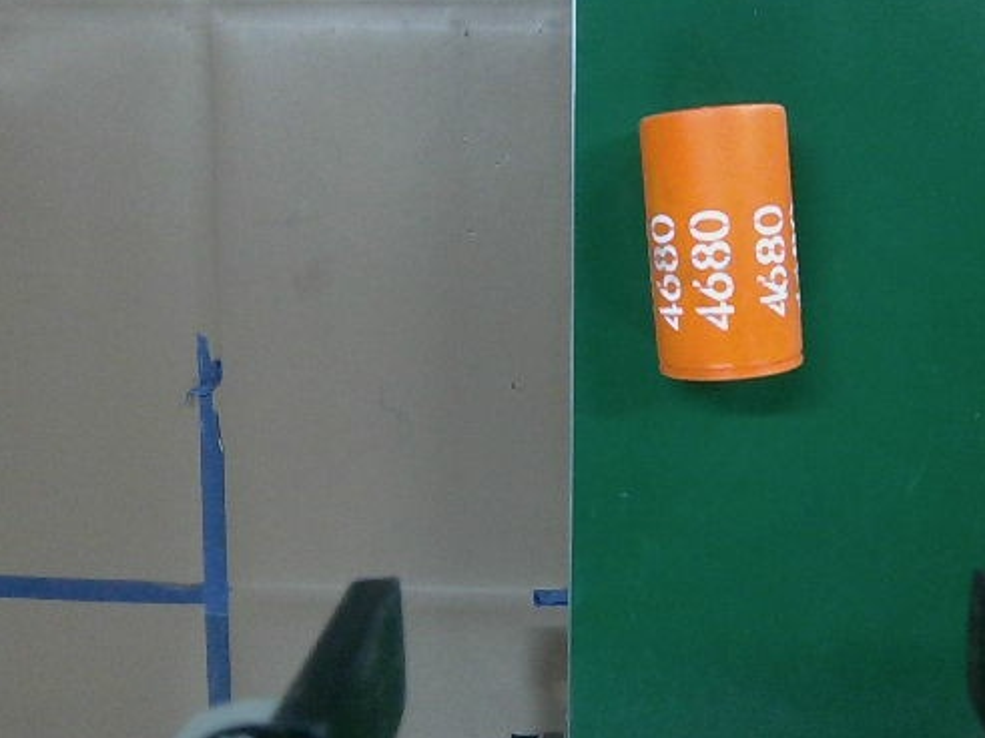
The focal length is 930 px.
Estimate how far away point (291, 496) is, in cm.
39.8
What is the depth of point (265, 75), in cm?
38.5
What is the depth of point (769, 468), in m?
0.315
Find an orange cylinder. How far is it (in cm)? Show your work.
Pixel: (717, 161)
Opposite edges: (711, 106), (731, 378)
Size in pixels = sqrt((731 - 711)**2 + (378 - 106)**2) = 273 px
Real size ~ 8.2 cm
Depth = focal length * real size / size in pixels = 930 * 8.2 / 273 = 27.9 cm
